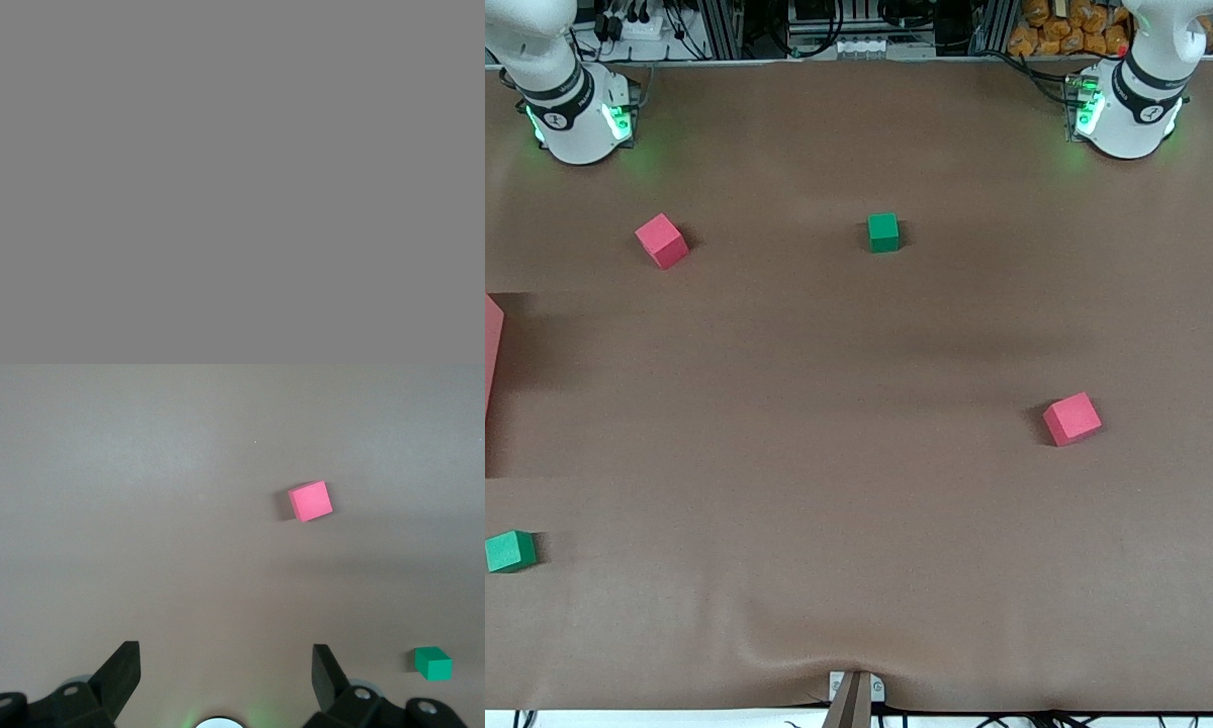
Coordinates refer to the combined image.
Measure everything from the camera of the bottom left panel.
Is the gripper going to be short of the red cube @ (310, 501) even after moving 7 inches in the direction it points? Answer yes or no. Yes
What's the sideways correction so the jaws line up with the red cube @ (310, 501)? Right 5.1 inches
